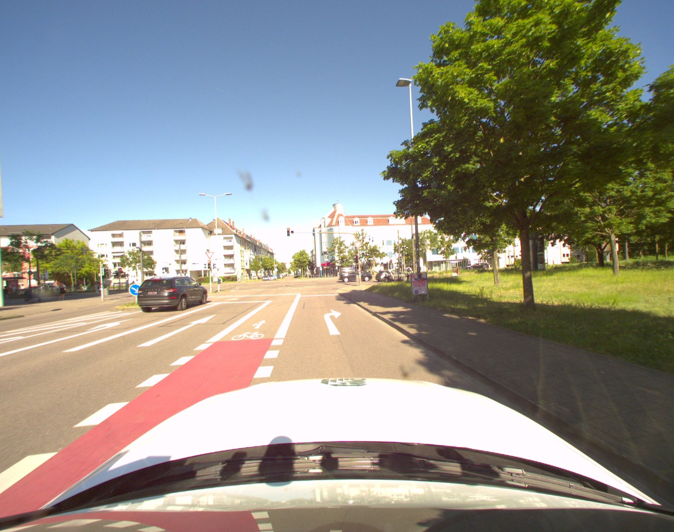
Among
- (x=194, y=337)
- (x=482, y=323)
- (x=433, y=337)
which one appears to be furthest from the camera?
(x=194, y=337)

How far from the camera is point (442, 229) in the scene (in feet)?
52.3

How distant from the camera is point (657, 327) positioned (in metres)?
4.75

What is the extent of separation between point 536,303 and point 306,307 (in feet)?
28.5

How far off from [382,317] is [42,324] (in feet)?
43.5

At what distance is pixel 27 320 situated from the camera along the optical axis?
1288 cm

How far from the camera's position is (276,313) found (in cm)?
1100

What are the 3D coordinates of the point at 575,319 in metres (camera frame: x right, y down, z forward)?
(5.38, 1.20, 6.11)

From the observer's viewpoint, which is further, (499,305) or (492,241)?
(492,241)

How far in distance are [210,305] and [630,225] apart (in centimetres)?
2496

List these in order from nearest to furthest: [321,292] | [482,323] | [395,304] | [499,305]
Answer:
[482,323] < [499,305] < [395,304] < [321,292]

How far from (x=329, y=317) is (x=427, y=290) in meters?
6.24

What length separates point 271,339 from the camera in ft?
21.5

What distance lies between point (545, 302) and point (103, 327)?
14972 millimetres

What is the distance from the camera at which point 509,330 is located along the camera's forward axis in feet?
18.9

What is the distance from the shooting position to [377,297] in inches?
570

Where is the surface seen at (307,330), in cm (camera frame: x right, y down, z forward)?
(-81, 175, 751)

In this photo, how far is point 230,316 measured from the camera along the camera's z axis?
10.8 m

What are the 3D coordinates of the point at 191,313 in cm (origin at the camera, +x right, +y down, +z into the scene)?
(-630, 205, 1198)

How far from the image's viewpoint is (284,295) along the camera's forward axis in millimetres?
19942

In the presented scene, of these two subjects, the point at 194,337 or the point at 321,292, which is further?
the point at 321,292

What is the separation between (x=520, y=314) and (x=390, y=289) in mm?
8919

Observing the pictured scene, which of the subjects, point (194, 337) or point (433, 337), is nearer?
point (433, 337)
